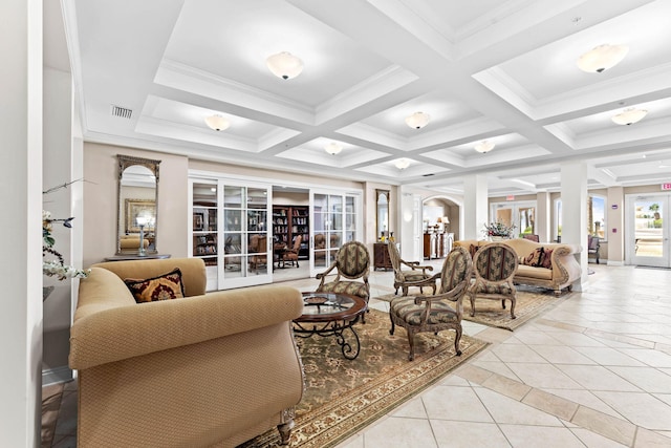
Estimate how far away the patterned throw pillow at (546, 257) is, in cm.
552.3
